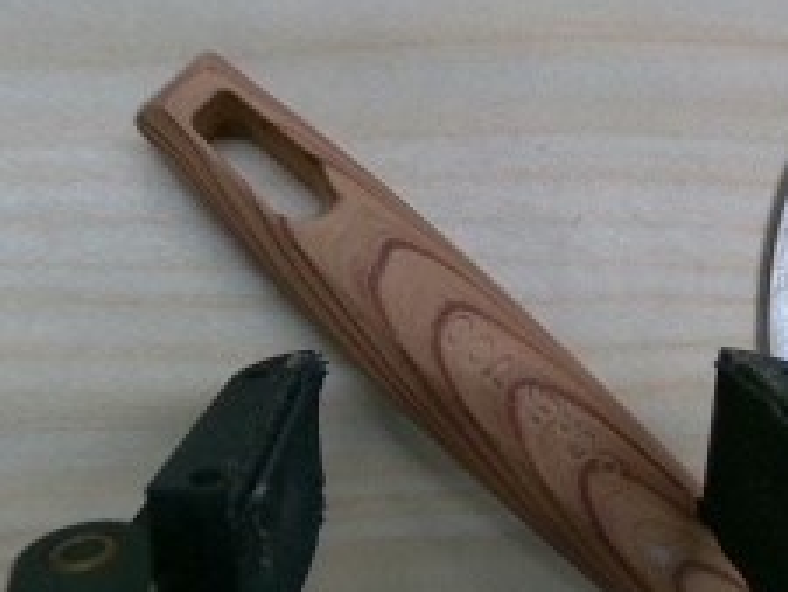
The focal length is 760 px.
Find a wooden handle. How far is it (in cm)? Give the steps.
Position in the image: (450, 366)
Endpoints: (425, 426), (527, 315)
Size in the image = √((527 − 425)² + (426 − 315)²) = 151 px
Physical size ≈ 2.3 cm
Depth = focal length × physical size / size in the image = 760 × 2.3 / 151 = 11.6 cm
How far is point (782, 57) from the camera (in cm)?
14.4
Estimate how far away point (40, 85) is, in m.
0.11
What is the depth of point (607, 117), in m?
0.14
